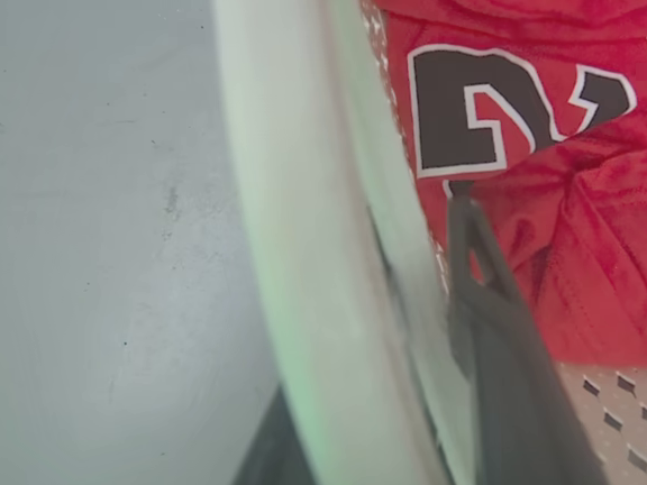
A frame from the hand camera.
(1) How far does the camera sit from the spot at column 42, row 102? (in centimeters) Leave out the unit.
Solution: 23.6
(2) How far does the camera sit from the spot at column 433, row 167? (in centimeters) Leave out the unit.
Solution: 19.7
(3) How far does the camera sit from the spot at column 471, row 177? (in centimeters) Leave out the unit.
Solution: 19.6
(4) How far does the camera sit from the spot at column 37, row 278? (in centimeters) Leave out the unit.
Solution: 25.2
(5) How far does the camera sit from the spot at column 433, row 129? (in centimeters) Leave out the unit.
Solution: 20.1
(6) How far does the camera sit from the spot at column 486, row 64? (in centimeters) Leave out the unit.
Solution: 19.8
